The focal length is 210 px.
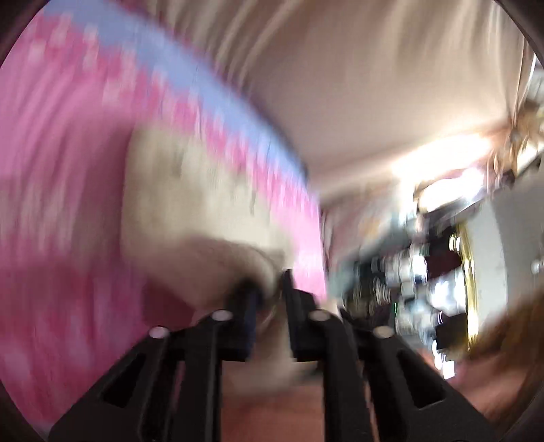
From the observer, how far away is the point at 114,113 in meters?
0.207

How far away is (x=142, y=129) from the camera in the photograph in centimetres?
23.3

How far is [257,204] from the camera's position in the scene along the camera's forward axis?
509mm

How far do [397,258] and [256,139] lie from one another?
11.143 feet

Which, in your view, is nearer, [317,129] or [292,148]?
[317,129]

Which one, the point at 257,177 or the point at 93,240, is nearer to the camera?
the point at 93,240

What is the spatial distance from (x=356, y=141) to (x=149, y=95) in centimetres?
70.7

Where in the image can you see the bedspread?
(68, 169)

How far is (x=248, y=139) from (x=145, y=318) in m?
0.510

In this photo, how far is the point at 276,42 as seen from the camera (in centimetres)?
38.1

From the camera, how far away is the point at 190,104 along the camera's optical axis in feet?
1.217

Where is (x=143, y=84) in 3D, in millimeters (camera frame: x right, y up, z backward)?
(-226, 245, -262)

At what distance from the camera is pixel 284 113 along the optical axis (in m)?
0.632

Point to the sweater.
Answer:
(203, 211)

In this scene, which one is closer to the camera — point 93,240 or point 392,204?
point 93,240

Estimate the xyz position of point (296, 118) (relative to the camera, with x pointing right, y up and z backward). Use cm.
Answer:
(8.7, 35.1, -64.8)

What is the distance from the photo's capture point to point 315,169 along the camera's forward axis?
2.951 ft

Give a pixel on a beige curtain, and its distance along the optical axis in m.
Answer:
[340, 85], 0.478 m

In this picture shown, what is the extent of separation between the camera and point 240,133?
0.532 meters

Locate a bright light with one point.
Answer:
(453, 190)

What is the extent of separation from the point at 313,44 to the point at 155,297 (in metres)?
0.599
